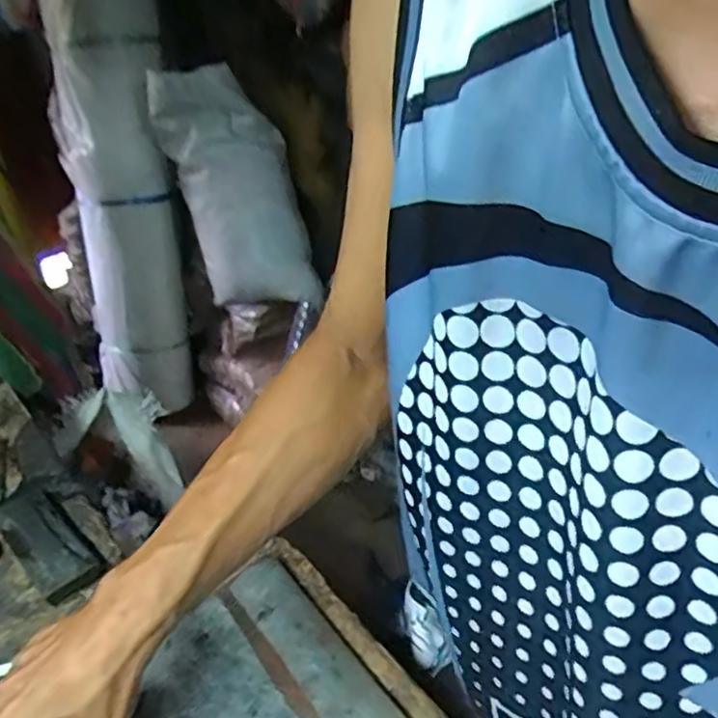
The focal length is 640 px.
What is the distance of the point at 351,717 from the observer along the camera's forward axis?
0.422 meters

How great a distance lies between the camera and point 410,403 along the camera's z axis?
1.032ft

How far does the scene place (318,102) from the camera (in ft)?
6.370

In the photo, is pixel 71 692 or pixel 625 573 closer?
pixel 625 573

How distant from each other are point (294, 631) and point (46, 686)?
0.563 ft

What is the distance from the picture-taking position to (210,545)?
1.262 ft

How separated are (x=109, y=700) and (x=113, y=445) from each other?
811 mm

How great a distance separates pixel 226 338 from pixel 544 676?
174.7cm

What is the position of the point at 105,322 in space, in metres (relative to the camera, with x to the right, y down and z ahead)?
(-0.826, -0.118, 2.093)

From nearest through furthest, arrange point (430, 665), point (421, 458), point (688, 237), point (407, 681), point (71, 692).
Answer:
point (688, 237), point (421, 458), point (71, 692), point (407, 681), point (430, 665)

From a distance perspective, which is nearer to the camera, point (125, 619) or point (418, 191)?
point (418, 191)

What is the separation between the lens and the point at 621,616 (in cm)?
24.3

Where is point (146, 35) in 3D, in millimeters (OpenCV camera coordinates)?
(-813, -1238, 2453)

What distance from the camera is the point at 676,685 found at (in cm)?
25.2

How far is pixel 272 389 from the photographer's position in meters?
0.427

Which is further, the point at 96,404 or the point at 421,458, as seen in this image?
the point at 96,404

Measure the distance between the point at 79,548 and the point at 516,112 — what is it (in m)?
0.572

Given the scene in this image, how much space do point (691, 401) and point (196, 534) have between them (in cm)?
28.7

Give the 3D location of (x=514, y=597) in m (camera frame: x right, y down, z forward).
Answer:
(0.076, 0.116, 0.312)

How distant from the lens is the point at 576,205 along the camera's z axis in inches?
8.24

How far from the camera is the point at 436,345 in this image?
0.922ft

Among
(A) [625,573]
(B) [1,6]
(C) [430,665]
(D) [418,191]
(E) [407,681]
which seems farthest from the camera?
(B) [1,6]

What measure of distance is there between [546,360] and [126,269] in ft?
6.546
